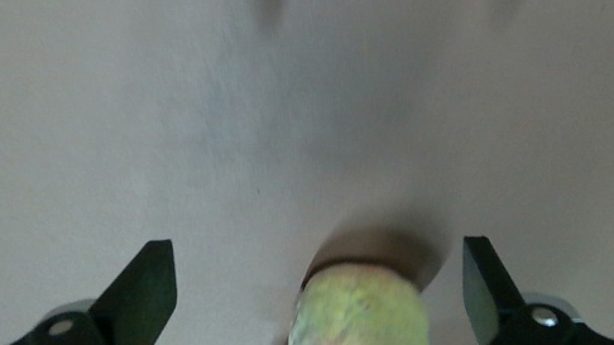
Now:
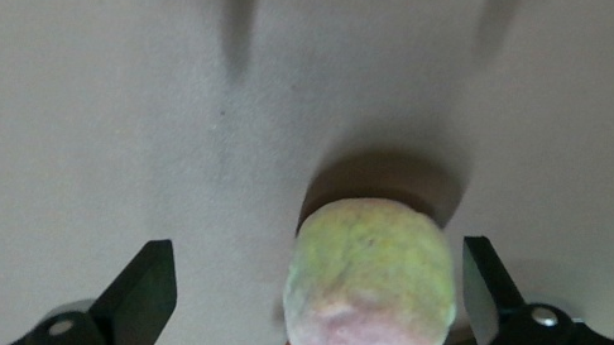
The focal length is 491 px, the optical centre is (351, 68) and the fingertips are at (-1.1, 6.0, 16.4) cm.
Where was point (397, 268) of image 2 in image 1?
[386, 330]
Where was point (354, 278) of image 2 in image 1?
[353, 336]
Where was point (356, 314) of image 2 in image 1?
out of view
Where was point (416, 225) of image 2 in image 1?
[403, 294]
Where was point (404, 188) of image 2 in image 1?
[396, 257]
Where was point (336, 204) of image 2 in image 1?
[341, 268]
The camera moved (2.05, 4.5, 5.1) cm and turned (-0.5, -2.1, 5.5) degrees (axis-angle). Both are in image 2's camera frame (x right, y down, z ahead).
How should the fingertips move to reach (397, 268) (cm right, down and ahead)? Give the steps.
Match in image 1: (386, 330)
Lens distortion: small
Corrected for the turn = (386, 330) rotated by (0.5, 2.1, -5.5) degrees = (429, 320)
Disparity in y = 320 - 268 = 52 px
Pixels from centre = 320 - 68 = 252 px
Depth = (focal length * move down - pixels from centre * move ahead) / disparity = (491 * 4.5 - 252 * 5.1) / 52 = (2209.5 - 1285.2) / 52 = 924.3 / 52 = 17.8 cm
Right of the camera = (x - centre x) * depth / focal length = (397 - 351) * 17.8 / 491 = 1.7 cm
Down from the camera = (y - centre y) * depth / focal length = (268 - 68) * 17.8 / 491 = 7.3 cm
From the fingertips = (right, down, depth) - fingertips = (1.7, 7.3, 17.8) - (-1.1, 6.0, 16.4) = (2.8, 1.3, 1.4) cm
If I closed now, would that point be between the fingertips? maybe
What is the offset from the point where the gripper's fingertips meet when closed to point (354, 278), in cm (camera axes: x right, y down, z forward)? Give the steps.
Match in image 1: (353, 336)
Lens distortion: small
Corrected for the turn = (353, 336) rotated by (0.5, 2.1, -5.5) degrees = (396, 329)
Disparity in y = 329 - 278 = 51 px
Pixels from centre = 329 - 68 = 261 px
Depth = (focal length * move down - pixels from centre * move ahead) / disparity = (491 * 4.5 - 261 * 5.1) / 51 = (2209.5 - 1331.1) / 51 = 878.4 / 51 = 17.2 cm
Right of the camera = (x - centre x) * depth / focal length = (354 - 351) * 17.2 / 491 = 0.1 cm
Down from the camera = (y - centre y) * depth / focal length = (278 - 68) * 17.2 / 491 = 7.4 cm
From the fingertips = (right, down, depth) - fingertips = (0.1, 7.4, 17.2) - (-1.1, 6.0, 16.4) = (1.2, 1.4, 0.8) cm
If I closed now, would that point be between the fingertips? maybe
